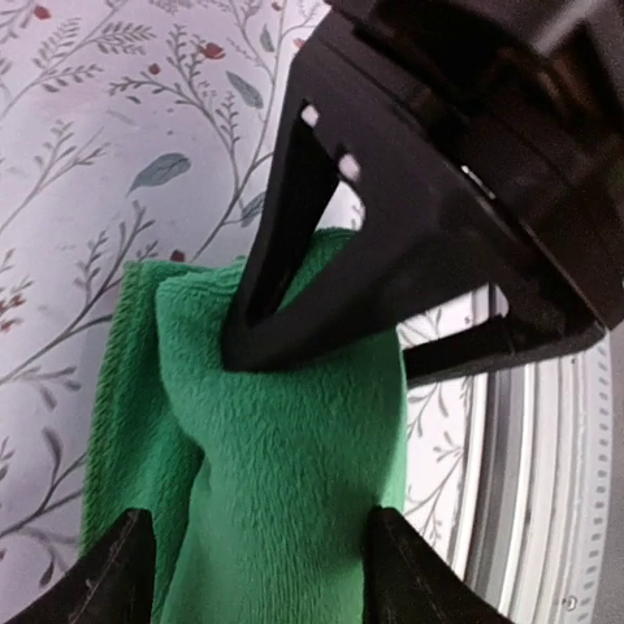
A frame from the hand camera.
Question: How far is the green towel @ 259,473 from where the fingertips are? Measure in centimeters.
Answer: The fingertips are 1.8 centimeters from the green towel @ 259,473.

